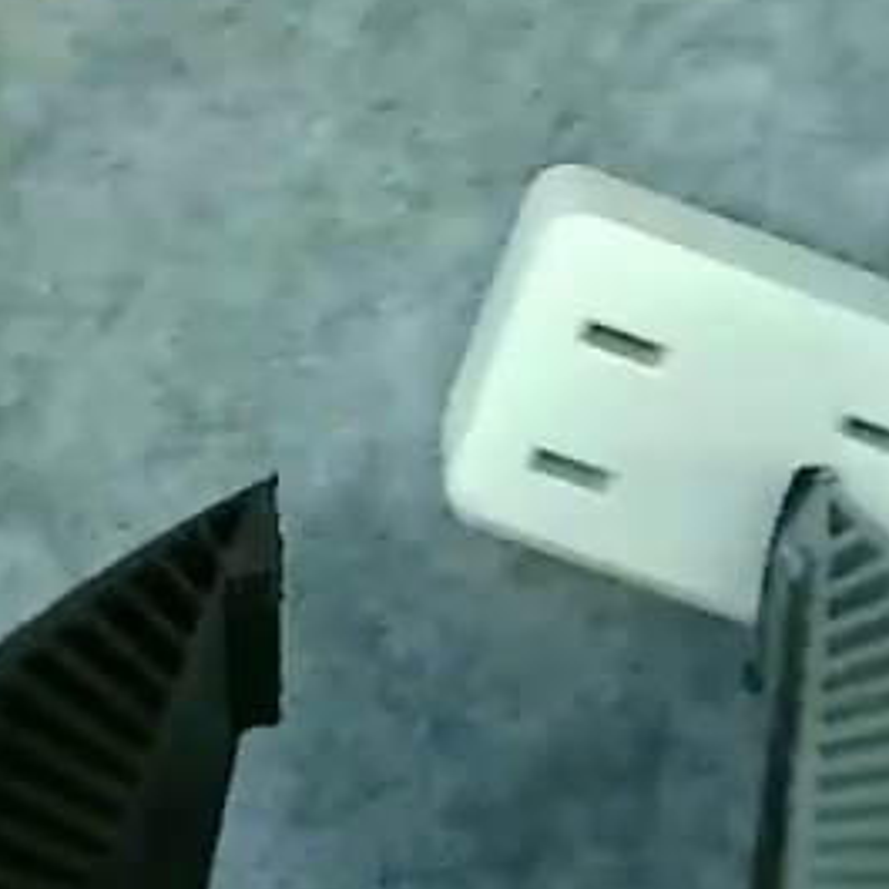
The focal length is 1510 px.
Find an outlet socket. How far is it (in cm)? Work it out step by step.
Pixel: (759, 407)
Edge pixels: (731, 617), (859, 271)
Span in pixels = sqrt((859 - 731)^2 + (617 - 271)^2) = 369 px
Actual span: about 3.3 cm
Distance = focal length * actual span / span in pixels = 1510 * 3.3 / 369 = 13.5 cm
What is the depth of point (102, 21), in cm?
13.2
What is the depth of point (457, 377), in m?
0.139
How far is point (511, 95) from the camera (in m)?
0.132
